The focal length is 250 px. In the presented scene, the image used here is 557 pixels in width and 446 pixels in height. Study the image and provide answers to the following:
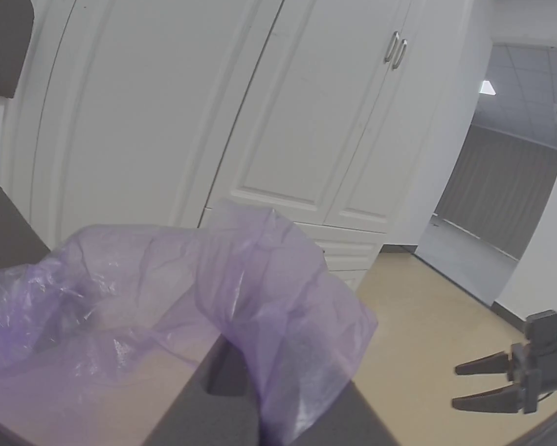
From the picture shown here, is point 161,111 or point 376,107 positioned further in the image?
point 376,107

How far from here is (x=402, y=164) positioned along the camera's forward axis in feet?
2.905

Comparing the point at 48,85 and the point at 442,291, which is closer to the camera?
the point at 48,85

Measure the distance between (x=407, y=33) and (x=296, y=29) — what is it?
1.379 ft

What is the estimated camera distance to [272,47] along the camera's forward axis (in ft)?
1.556

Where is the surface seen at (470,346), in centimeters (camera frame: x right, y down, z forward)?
(110.1, 77.3, 123.7)

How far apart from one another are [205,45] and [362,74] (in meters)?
0.440

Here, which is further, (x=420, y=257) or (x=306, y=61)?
(x=420, y=257)

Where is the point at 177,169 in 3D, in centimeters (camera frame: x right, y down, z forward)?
(-22.5, -11.3, 53.0)

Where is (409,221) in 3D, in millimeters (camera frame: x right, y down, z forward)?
(1205, 21, 2215)

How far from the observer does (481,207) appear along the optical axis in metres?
4.987

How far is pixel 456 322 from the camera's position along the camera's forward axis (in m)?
1.465

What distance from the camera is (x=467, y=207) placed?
519.4 cm

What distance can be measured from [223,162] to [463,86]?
2369 millimetres

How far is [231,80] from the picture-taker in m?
0.478

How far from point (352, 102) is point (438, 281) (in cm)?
205.4

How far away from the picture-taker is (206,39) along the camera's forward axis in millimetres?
409

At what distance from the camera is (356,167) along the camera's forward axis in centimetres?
78.1

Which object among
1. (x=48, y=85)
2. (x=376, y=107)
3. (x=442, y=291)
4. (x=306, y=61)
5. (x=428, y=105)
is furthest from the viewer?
(x=442, y=291)

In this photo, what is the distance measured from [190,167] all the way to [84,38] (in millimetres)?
347

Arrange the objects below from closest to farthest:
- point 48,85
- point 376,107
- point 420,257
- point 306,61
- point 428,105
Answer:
1. point 48,85
2. point 306,61
3. point 376,107
4. point 428,105
5. point 420,257

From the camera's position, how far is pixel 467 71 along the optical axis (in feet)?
5.466

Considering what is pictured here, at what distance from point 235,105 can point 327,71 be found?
262mm
